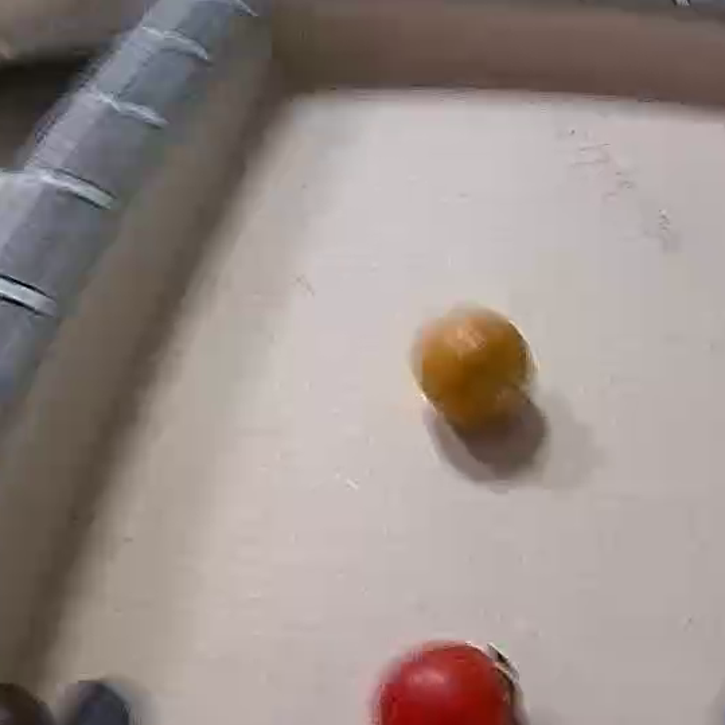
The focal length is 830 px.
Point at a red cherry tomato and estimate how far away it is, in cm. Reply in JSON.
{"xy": [448, 698], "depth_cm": 11.5}
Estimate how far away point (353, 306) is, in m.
0.183
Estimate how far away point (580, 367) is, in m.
0.170
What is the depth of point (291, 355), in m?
0.176
